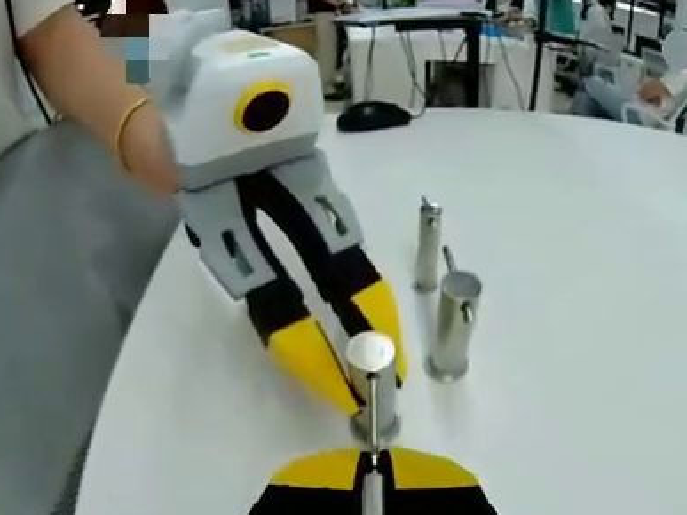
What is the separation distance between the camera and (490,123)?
536 mm

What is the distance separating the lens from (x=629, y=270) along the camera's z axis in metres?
0.254

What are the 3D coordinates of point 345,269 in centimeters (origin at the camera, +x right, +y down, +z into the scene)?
(0.1, 0.5, 17.6)

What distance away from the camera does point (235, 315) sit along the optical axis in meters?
0.251

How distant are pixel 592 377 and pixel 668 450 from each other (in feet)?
0.237

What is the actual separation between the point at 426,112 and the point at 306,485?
604 mm

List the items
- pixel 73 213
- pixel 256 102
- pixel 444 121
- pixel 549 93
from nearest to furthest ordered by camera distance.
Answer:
1. pixel 256 102
2. pixel 73 213
3. pixel 444 121
4. pixel 549 93

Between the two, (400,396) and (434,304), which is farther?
(434,304)

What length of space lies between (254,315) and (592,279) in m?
0.251

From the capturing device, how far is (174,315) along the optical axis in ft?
0.837

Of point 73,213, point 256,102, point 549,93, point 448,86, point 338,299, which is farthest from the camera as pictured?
point 448,86

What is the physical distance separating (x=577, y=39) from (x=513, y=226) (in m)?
1.685

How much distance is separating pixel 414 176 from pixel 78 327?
35.6cm

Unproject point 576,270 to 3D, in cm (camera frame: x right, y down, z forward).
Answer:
(18.5, 0.8, 25.9)

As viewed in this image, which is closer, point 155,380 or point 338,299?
point 338,299

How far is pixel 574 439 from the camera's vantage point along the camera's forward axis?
0.509ft

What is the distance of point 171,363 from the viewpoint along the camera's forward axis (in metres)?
0.220

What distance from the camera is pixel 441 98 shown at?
2395mm

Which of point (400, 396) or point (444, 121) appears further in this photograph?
point (444, 121)

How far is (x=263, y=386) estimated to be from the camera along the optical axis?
8.04 inches

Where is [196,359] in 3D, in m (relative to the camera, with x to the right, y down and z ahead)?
(-0.095, 0.064, 0.222)

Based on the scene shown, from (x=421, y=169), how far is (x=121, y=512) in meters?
0.411

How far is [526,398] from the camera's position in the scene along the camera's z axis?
18.1 centimetres
